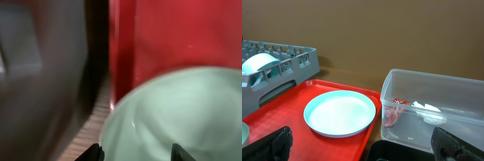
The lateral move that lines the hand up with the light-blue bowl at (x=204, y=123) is 0.058 m right.
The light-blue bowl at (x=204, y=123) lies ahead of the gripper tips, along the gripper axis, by 0.045 m.
